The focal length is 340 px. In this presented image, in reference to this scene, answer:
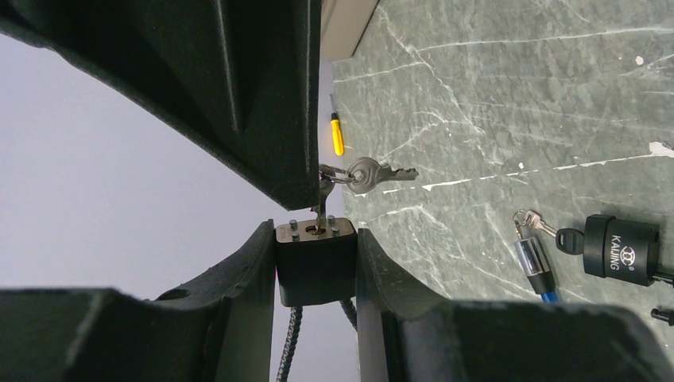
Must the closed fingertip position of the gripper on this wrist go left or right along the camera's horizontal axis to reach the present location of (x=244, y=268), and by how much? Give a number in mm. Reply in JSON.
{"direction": "left", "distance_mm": 19}

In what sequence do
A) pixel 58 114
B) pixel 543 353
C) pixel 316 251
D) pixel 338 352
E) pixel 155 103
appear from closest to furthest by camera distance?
1. pixel 543 353
2. pixel 155 103
3. pixel 316 251
4. pixel 58 114
5. pixel 338 352

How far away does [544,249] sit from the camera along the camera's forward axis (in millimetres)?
385

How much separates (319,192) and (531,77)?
1.228 ft

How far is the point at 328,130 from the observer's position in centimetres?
80.5

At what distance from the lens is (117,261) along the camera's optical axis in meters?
0.60

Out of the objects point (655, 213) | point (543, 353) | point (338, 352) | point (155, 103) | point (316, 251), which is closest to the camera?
point (543, 353)

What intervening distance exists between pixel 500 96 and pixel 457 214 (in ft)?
0.56

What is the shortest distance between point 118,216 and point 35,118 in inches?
7.92

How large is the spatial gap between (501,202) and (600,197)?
0.11m

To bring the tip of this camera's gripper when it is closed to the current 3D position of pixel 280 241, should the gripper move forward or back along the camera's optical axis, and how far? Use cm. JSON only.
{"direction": "back", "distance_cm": 1.9}

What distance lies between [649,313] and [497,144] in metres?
0.23

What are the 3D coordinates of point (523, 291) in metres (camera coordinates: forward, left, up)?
(0.410, -0.226, -0.118)

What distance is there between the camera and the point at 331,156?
0.80 m

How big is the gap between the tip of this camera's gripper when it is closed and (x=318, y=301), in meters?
0.03

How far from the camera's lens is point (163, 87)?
3.52 inches

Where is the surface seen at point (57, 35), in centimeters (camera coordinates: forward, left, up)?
(7.4, 6.0, 3.4)

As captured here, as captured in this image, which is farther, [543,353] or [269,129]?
[269,129]

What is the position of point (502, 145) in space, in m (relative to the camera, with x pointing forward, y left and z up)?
(0.424, -0.207, 0.059)

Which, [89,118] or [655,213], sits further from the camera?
[89,118]

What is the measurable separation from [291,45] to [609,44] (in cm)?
36.3

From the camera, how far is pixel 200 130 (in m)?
0.10

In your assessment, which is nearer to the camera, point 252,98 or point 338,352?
point 252,98

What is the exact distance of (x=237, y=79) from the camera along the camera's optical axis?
0.10 metres

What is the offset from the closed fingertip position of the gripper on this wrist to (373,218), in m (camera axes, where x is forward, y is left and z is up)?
(0.546, -0.081, -0.033)

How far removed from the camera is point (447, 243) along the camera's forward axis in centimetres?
51.7

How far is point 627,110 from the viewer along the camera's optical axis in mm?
309
